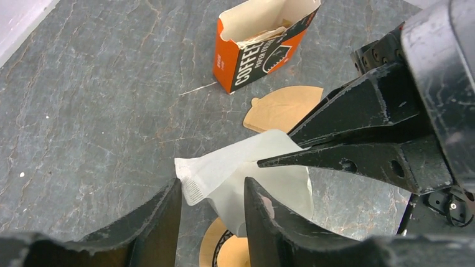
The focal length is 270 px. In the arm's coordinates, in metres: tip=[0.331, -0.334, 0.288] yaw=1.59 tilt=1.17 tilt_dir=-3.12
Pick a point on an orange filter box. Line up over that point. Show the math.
Orange filter box: at (261, 21)
Where the gripper would land: (211, 213)
Offset right in the picture ≈ 0.074 m
Offset up in the picture ≈ 0.275 m
Picture right, in the arm's axes = (cos(yaw), sin(yaw)) = (cos(1.59), sin(1.59)) = (-0.019, 1.000)
Picture up, in the arm's axes = (-sin(yaw), cos(yaw)) = (-1.000, -0.019)
Move = offset right · picture right + offset up · picture up = 0.074 · (-0.019, 1.000) + 0.275 · (-1.000, -0.019) = (-0.276, 0.069) m
Goal = tip + move = (0.331, -0.334) + (-0.276, 0.069) = (0.055, -0.265) m
Length of the move = √((-0.276)² + 0.069²) = 0.284 m
Lined up before the move (within 0.02 m)? 0.284 ≥ 0.02, so no
